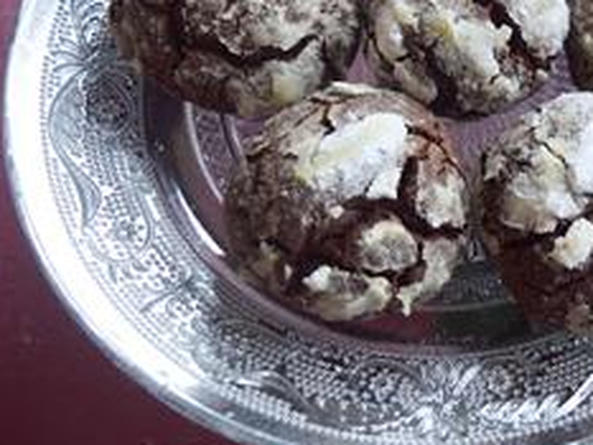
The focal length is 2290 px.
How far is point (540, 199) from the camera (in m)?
0.48
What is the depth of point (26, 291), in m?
0.53
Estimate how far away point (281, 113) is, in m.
0.49
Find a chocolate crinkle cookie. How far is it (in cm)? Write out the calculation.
Position in the image: (240, 11)
Endpoints: (110, 11), (357, 8)
Apparent size = √((357 − 110)² + (11 − 8)²) = 247 px
Real size ≈ 5.4 cm
Depth = focal length × real size / apparent size = 2290 × 5.4 / 247 = 50.1 cm
